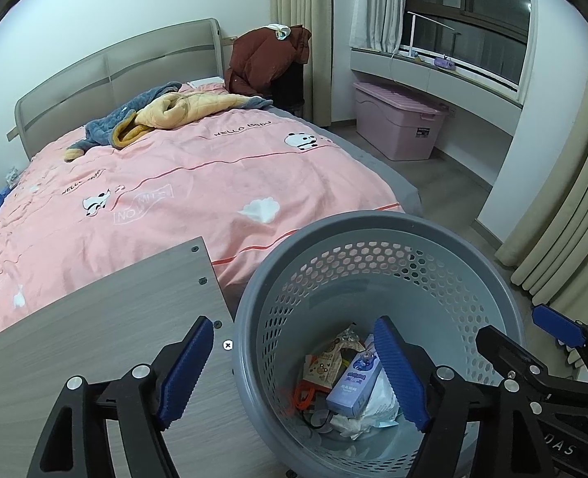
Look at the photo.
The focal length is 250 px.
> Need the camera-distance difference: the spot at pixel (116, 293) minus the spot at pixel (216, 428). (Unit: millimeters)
81
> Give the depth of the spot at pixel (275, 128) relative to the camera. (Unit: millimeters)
741
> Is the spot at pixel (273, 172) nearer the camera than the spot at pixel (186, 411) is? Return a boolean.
false
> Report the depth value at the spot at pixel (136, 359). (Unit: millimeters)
173
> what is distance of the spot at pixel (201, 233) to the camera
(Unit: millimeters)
391
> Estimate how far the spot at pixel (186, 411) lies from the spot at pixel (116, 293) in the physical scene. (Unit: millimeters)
152
